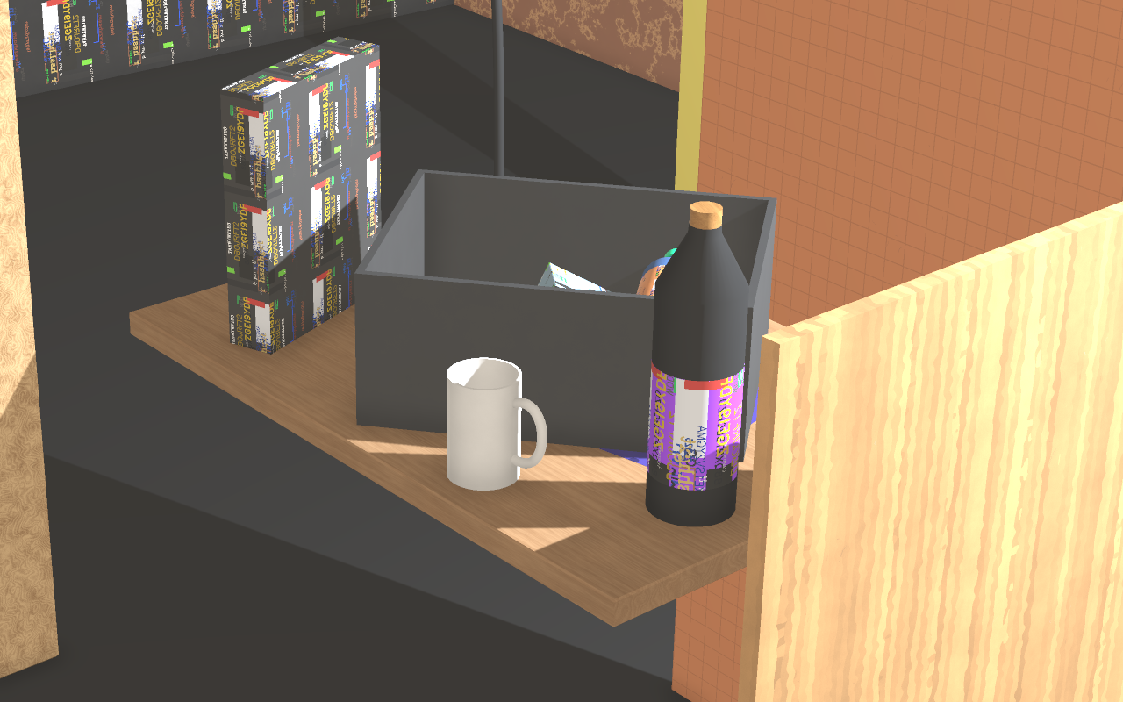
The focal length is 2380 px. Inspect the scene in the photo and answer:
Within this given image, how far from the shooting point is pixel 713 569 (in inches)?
87.75

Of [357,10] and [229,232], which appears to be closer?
[229,232]

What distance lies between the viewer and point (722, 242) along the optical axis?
7.166 feet

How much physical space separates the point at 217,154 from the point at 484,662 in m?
2.317

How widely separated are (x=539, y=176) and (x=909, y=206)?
2.662m

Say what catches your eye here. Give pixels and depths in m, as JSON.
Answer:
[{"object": "bottle", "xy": [697, 377], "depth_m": 2.205}, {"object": "box", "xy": [300, 189], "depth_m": 2.572}]

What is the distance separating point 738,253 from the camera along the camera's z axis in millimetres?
2617

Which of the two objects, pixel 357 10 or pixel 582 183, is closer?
pixel 582 183

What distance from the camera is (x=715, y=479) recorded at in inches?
88.79

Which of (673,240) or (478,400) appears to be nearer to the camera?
(478,400)

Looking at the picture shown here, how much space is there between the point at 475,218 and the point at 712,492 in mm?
538

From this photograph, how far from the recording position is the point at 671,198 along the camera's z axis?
8.539 ft

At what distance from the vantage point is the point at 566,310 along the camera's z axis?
235.7 cm

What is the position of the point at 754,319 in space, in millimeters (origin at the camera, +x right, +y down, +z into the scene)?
(191, -31, 2356)

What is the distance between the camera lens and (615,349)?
2.366 meters

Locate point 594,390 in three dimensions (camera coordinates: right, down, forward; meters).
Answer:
(0.033, 0.040, 2.389)

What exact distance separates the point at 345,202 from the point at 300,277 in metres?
0.107

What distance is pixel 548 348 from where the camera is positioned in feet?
7.800
